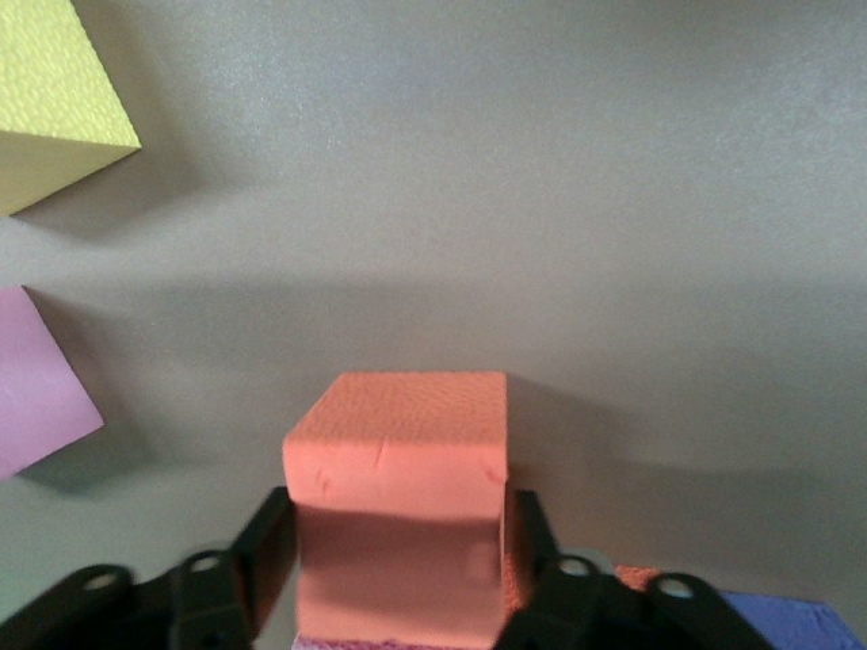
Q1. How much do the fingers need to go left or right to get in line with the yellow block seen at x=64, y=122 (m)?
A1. Approximately 0.099 metres to the left.

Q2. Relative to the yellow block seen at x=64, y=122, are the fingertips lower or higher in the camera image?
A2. In the camera image, the fingertips appear lower than the yellow block seen at x=64, y=122.

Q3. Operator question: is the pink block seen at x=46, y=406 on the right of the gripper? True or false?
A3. false

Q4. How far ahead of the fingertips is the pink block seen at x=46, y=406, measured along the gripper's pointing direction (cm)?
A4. 2.9 centimetres more.

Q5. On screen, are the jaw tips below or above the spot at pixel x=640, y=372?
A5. In the photo, the jaw tips are below the spot at pixel x=640, y=372.

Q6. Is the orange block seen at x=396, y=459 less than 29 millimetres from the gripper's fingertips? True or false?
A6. false

